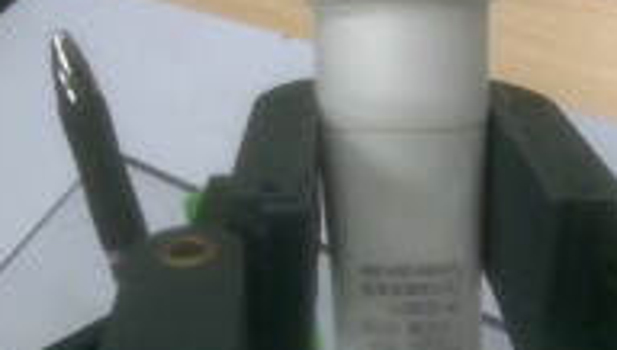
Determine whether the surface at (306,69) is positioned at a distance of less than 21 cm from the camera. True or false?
false
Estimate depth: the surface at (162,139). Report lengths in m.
0.329
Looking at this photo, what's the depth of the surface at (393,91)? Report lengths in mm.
75
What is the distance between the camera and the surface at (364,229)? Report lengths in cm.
8.0
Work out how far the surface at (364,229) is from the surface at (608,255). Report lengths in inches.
1.0
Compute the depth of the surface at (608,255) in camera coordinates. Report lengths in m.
0.067
